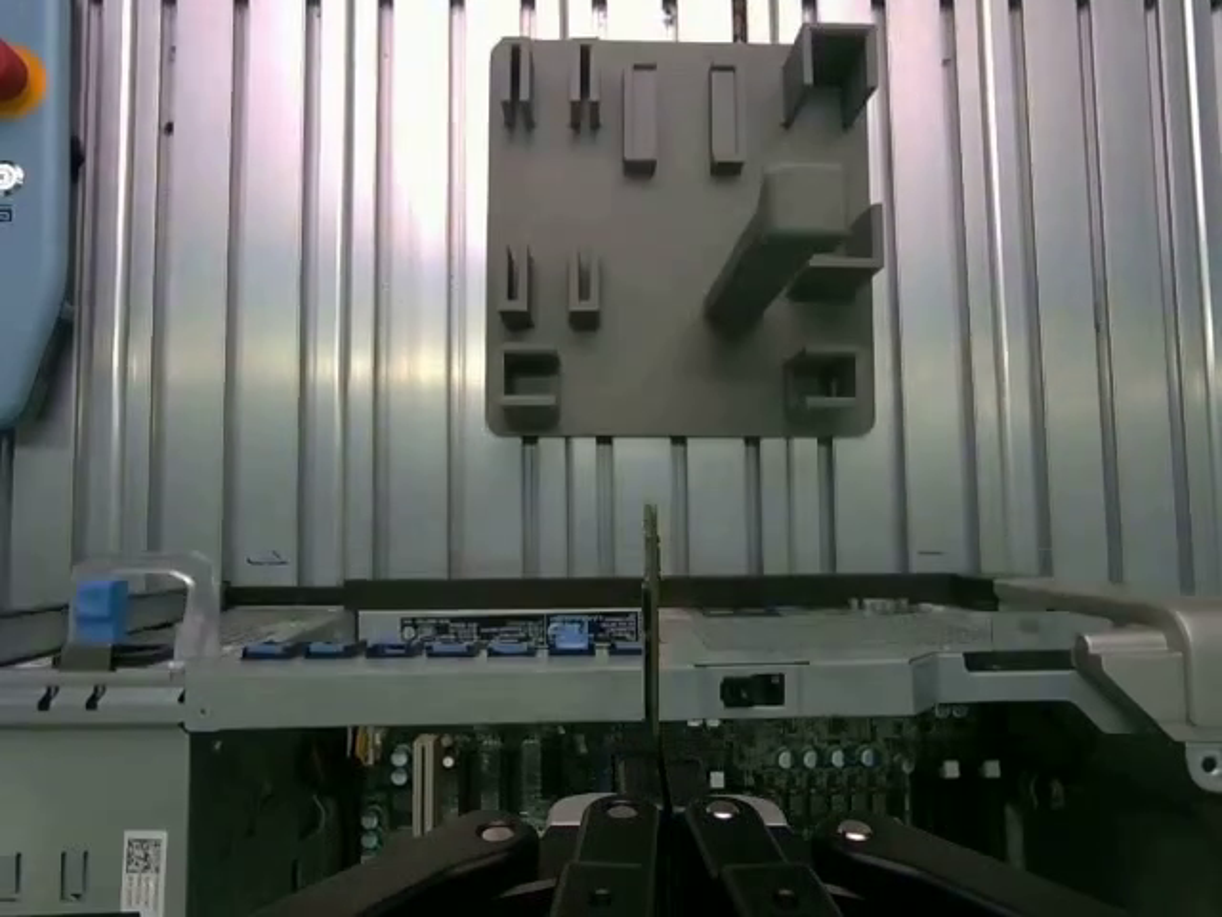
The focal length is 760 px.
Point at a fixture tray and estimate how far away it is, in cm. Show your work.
Location: (669, 362)
Endpoints: (489, 230), (883, 230)
Span in pixels = 883 - 489 = 394 px
Physical span ≈ 20.3 cm
Distance = focal length · physical span / span in pixels = 760 · 20.3 / 394 = 39.2 cm
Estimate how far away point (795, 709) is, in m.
0.231
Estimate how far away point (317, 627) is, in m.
0.324
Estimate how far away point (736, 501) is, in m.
0.405
